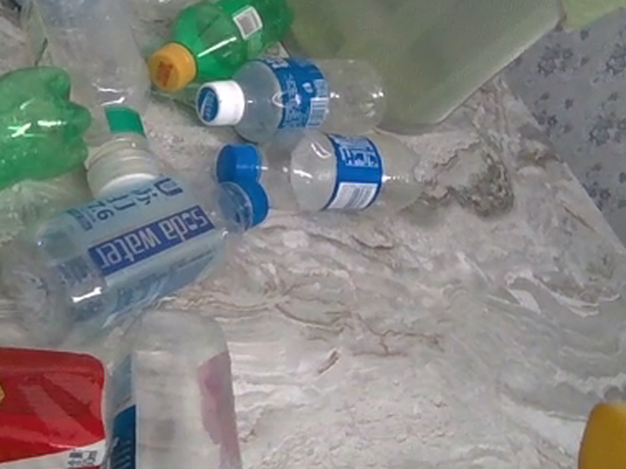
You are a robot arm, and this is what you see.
depth from camera for the small green bottle at [228, 27]
Round it. -> 46 cm
depth from camera for the point at [123, 217]
Round it. -> 32 cm
depth from camera for the red-labelled bottle at [5, 398]
Round it. -> 24 cm
depth from camera for the point at [479, 268]
Round it. -> 57 cm
depth from camera for the point at [336, 270]
Round it. -> 47 cm
depth from camera for the point at [40, 227]
Round it. -> 29 cm
Farther one, the point at [324, 329] or the point at [598, 319]? -> The point at [598, 319]
